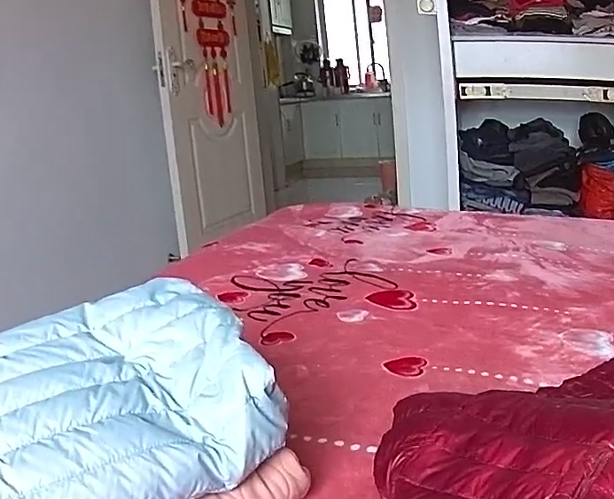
Would you say the spot at pixel (84, 268) sits under 2.6 m away from the camera? Return JSON.

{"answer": true}

how about the spot at pixel (400, 0), is it farther than 3 m from the camera
Return JSON.

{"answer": false}

How far away does the spot at pixel (112, 217) sit from the point where this was shot? Use m. Return JSON.

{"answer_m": 2.16}

At what distance from the camera does the spot at pixel (110, 92) appear? Use m. Return JSON.

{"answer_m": 2.14}

How distant is the spot at pixel (513, 370) from the spot at pixel (84, 268)? Use m. Return JSON.

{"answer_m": 1.89}

How much distance separates the camera from the spot at pixel (513, 370)? Use m. Return JSON.

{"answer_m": 0.34}

Verify: the spot at pixel (96, 237) has smaller depth from the camera than the spot at pixel (491, 375). Return JSON.

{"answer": false}

